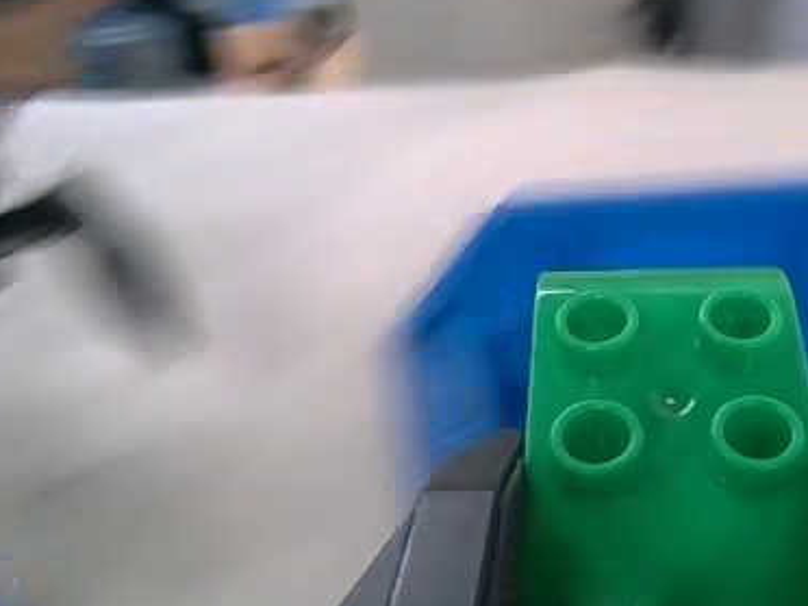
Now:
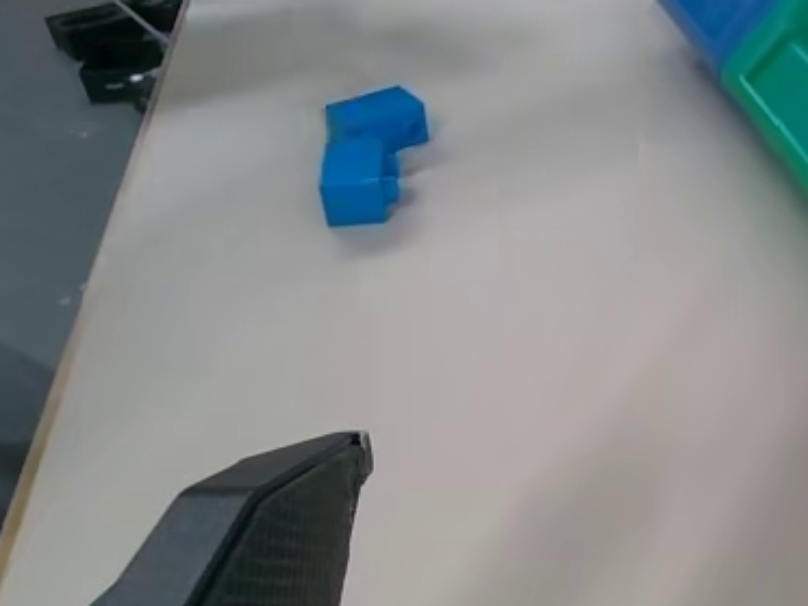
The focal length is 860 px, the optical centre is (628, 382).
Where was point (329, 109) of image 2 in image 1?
out of view
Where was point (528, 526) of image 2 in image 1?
out of view
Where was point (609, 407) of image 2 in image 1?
out of view
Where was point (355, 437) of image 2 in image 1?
on the gripper
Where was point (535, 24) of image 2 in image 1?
[253, 430]
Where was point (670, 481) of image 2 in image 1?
out of view
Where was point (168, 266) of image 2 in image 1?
out of view
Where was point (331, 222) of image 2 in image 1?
out of view
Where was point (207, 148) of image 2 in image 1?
out of view
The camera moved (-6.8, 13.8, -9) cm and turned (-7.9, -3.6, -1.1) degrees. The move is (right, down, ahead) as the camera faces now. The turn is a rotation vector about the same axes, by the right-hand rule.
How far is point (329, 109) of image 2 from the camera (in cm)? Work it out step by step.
Match in image 1: out of view, so can't triangulate
Depth ≈ 29.7 cm
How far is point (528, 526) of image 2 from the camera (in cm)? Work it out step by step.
Match in image 1: out of view, so can't triangulate
Depth ≈ 18.4 cm
